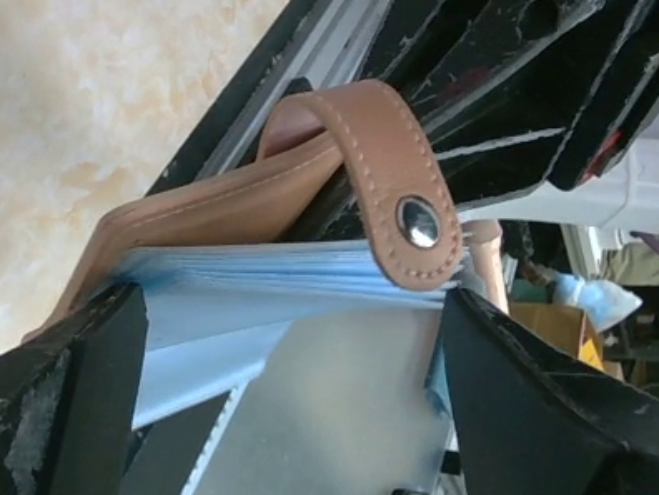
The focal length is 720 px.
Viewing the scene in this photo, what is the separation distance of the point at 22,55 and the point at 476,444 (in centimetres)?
33.7

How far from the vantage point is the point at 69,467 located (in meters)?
0.101

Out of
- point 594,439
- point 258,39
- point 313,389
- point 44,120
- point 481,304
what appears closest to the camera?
point 594,439

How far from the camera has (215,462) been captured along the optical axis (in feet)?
1.648

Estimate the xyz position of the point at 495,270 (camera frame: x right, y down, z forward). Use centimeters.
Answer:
(20.7, 2.8, 92.5)

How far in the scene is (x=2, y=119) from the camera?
0.358 metres

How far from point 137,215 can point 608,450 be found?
0.298 feet

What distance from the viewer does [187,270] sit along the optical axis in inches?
5.56

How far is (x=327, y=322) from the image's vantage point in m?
0.642

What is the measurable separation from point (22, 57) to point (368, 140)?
305mm

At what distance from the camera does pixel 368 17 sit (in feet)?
2.376

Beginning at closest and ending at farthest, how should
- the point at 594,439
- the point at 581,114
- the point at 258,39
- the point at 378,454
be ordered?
1. the point at 594,439
2. the point at 581,114
3. the point at 258,39
4. the point at 378,454

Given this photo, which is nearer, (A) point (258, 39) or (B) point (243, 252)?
(B) point (243, 252)

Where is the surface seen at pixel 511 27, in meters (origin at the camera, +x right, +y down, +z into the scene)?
(0.039, -0.048, 0.156)

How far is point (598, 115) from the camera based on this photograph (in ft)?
0.611

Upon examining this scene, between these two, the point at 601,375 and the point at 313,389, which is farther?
the point at 313,389

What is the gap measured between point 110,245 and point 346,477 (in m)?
0.577

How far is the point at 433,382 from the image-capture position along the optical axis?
82.4 cm

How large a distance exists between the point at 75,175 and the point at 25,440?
0.340 meters

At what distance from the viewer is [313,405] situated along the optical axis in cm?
61.7

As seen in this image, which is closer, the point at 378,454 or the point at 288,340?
the point at 288,340

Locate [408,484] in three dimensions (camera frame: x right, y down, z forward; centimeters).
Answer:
(8.3, 25.2, 78.7)

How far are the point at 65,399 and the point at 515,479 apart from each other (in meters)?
0.063
